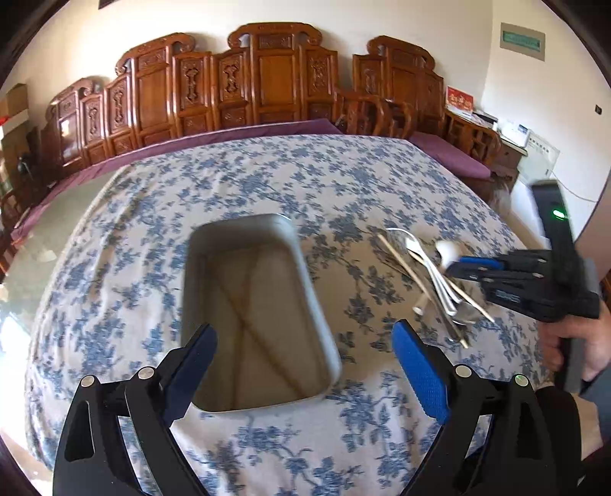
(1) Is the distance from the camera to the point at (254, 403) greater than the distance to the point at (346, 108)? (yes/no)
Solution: no
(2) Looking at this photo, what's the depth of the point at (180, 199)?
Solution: around 39.6 centimeters
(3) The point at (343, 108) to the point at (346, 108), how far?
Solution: around 2.7 centimeters
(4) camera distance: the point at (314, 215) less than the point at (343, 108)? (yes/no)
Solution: yes
